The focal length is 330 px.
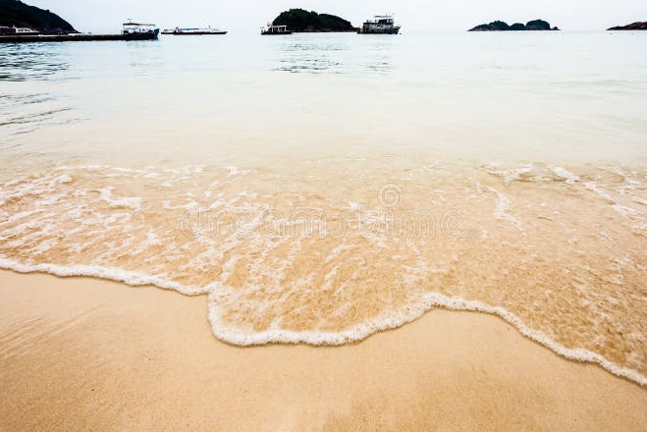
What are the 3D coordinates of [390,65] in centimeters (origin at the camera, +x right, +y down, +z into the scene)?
(593, -1337, 2879)

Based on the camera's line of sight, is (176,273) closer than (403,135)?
Yes

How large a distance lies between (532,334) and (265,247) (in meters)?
3.12

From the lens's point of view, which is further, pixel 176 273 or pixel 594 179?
pixel 594 179

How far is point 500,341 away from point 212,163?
6.22 metres

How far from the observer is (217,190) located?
5999 millimetres

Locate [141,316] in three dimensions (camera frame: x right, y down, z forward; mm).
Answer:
(-1827, 1009, 3368)

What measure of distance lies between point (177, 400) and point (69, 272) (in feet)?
8.00

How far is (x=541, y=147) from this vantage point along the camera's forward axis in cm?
804

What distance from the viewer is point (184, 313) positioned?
3408mm

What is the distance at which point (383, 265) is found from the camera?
4071 millimetres

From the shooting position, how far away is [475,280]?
3.81 m

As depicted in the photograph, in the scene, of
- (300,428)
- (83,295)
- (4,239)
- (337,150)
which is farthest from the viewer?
(337,150)

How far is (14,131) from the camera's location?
30.3ft

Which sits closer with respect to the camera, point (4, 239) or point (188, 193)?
point (4, 239)

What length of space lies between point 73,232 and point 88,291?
1.54 m

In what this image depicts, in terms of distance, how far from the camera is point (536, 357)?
2922mm

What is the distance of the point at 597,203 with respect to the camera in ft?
17.7

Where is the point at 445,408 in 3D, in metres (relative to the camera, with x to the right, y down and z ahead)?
(0.93, 1.47, 2.53)

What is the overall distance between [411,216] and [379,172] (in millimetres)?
1811

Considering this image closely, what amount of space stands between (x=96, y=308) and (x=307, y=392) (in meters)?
2.42

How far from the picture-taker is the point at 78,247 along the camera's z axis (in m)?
4.40

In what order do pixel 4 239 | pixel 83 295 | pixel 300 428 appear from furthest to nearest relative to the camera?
pixel 4 239 > pixel 83 295 > pixel 300 428
